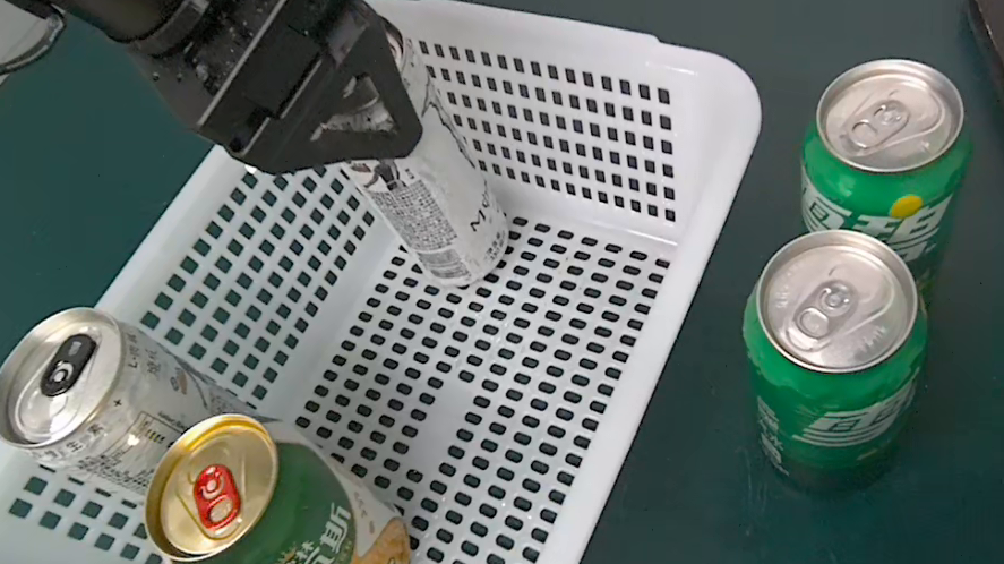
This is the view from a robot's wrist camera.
Sorting detections by x ascending, would the green can at (832, 307) come after or before an object sitting exactly at the image centre?
after
If you stood facing the lens, would the green can at (832, 307) be on your right compared to the silver-white printed can at (93, 392)?
no
Sorting the green can at (832, 307) and the silver-white printed can at (93, 392) by pixel row counted from the top, smallest first, which ends up first in the list: the silver-white printed can at (93, 392) or the green can at (832, 307)?
the green can
Picture a shutter sliding down over the image from the top. Which gets covered first: the silver-white printed can at (93, 392) or the green can at (832, 307)?
the green can
